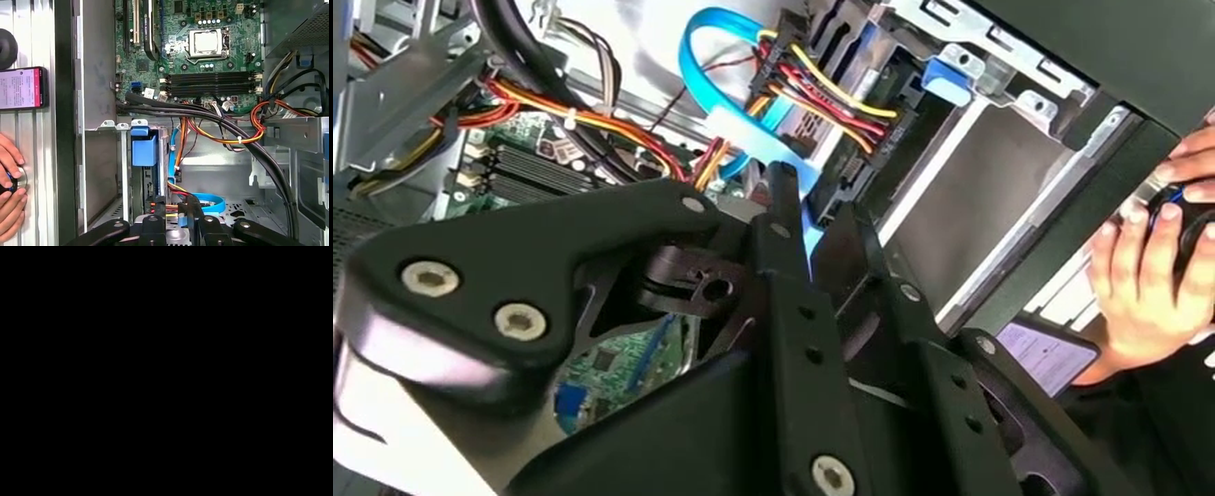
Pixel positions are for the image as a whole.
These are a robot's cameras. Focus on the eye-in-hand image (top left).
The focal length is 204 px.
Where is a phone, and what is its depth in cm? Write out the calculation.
Location: (20, 87)
Edges: (23, 67), (24, 109)
Size in pixels = sqrt((24 - 23)**2 + (109 - 67)**2) = 42 px
True size ~ 8.1 cm
Distance = focal length * true size / size in pixels = 204 * 8.1 / 42 = 39.3 cm
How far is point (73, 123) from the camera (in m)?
0.202
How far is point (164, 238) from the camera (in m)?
0.090
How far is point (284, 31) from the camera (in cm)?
26.9
